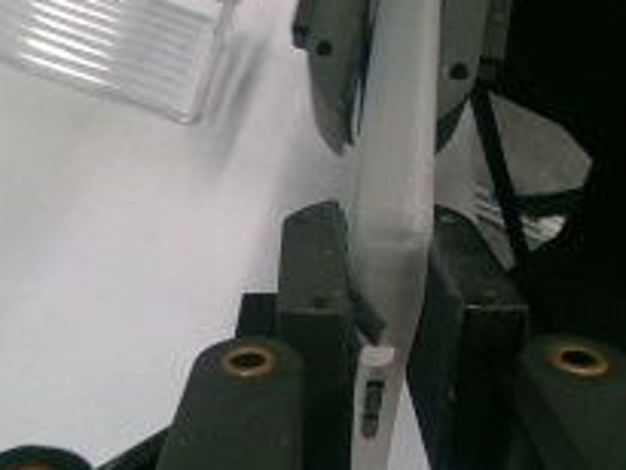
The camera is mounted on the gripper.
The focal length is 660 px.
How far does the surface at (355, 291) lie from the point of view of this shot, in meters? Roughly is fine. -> 0.09 m.
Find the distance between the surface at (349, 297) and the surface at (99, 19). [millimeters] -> 303 mm.
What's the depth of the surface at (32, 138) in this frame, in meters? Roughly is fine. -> 0.28 m.
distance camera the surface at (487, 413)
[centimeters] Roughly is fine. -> 8 cm.
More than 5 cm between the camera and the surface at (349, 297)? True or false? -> True.
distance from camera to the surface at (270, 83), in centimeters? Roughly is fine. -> 36 cm.
